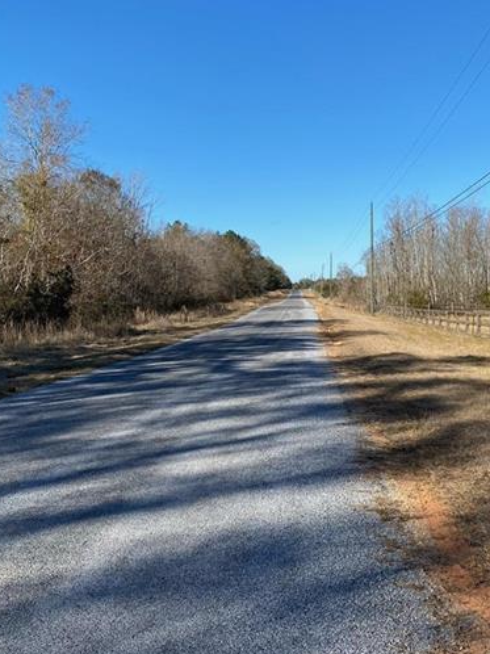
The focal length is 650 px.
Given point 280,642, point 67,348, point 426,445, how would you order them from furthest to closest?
point 67,348, point 426,445, point 280,642

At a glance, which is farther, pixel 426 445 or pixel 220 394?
pixel 220 394

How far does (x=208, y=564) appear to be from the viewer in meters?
4.07

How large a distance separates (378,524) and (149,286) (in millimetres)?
40177

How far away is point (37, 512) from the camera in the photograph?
5.20 meters

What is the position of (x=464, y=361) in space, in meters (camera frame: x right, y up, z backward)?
(5.53, -0.88, -16.14)

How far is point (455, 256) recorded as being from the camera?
233 feet

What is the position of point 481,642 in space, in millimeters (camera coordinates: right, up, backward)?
(1128, -1508, -3035)

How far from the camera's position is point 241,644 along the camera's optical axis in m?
3.08

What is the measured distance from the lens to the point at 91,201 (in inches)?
1384

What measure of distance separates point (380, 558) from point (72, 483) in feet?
10.1

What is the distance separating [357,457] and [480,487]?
5.15 feet

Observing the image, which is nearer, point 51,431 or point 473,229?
point 51,431

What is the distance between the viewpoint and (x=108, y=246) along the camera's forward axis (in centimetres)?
3336

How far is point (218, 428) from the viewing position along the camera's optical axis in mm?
8321

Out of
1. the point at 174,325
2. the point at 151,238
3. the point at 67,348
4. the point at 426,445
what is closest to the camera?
the point at 426,445

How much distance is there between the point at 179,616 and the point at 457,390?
8443 mm

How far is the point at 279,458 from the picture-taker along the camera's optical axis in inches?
266

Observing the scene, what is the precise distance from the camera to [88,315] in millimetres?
29997

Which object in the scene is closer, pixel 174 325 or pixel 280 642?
pixel 280 642

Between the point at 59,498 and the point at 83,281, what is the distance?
1023 inches

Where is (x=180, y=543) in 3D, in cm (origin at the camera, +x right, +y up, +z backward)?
(-43, -147, -445)

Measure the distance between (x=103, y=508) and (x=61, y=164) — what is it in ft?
97.0
